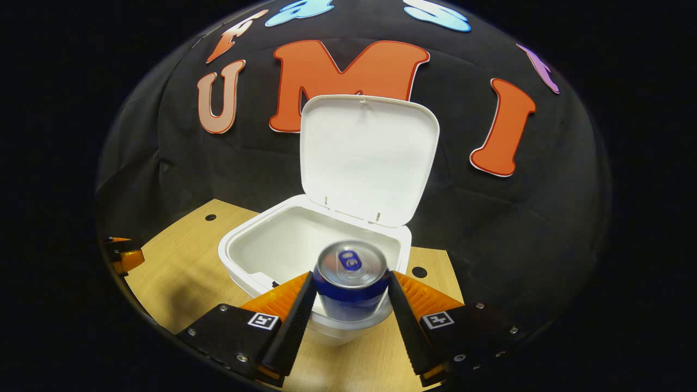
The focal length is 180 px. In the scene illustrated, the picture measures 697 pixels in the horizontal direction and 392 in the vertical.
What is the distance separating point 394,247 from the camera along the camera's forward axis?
0.229m

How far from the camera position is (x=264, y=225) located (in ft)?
0.704

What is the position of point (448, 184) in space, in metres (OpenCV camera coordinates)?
(0.245, -0.047, 0.383)

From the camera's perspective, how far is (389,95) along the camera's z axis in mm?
285

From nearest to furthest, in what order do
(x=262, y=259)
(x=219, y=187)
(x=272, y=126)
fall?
(x=262, y=259), (x=272, y=126), (x=219, y=187)

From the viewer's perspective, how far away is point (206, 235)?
18.29 inches

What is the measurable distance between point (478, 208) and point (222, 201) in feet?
3.321

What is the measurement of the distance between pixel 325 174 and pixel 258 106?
326 mm

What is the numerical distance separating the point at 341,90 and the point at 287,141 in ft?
0.662

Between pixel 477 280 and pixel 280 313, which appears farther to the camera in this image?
pixel 477 280

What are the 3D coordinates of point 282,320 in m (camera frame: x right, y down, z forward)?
(-0.038, 0.076, 0.070)

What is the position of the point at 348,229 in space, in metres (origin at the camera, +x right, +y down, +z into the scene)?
(-0.002, 0.048, 0.263)

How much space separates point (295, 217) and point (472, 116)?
1.410 ft

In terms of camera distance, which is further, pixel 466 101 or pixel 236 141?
pixel 236 141

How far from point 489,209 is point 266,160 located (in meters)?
0.673

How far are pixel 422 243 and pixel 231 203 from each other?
807 millimetres

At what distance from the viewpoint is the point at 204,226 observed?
1.634 feet

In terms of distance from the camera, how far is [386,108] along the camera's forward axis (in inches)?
6.91

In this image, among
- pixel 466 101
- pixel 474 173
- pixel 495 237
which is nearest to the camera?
pixel 466 101

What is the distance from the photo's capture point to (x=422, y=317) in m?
0.066

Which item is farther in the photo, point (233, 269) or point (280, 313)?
point (233, 269)

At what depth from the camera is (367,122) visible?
194 millimetres

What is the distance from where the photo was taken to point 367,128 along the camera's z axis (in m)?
0.199
